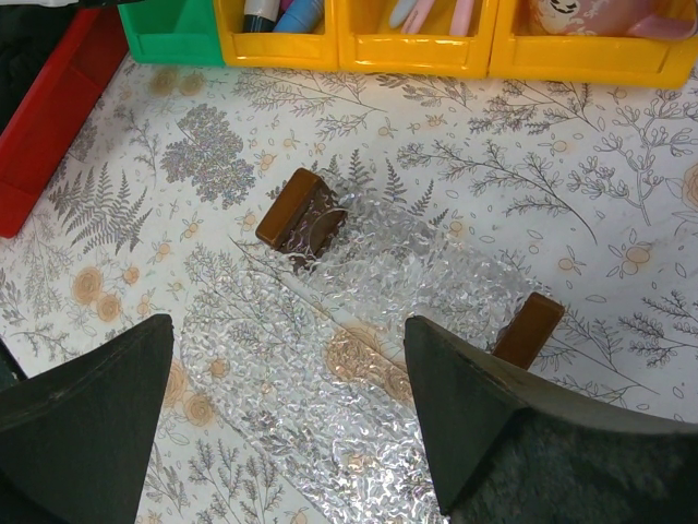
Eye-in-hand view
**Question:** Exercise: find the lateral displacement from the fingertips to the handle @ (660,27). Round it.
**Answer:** Maybe 9 inches to the right.

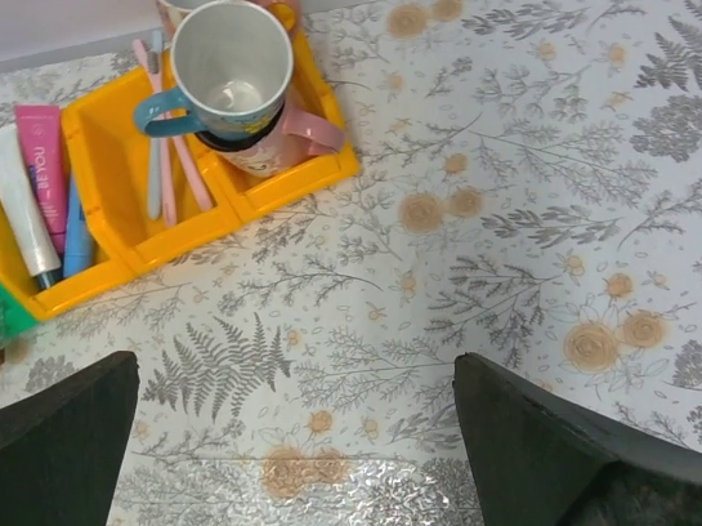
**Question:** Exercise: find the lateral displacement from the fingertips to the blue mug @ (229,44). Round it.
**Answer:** Maybe 2 inches to the left.

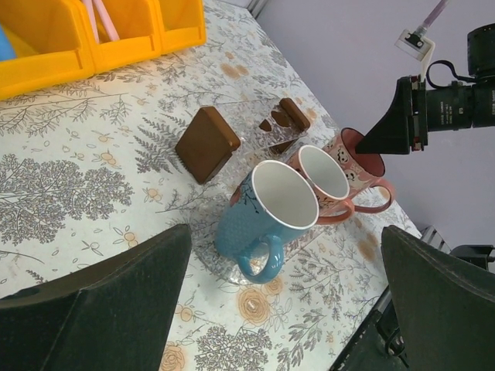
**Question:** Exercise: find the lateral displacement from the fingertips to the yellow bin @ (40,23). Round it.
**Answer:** Maybe 10 inches to the left.

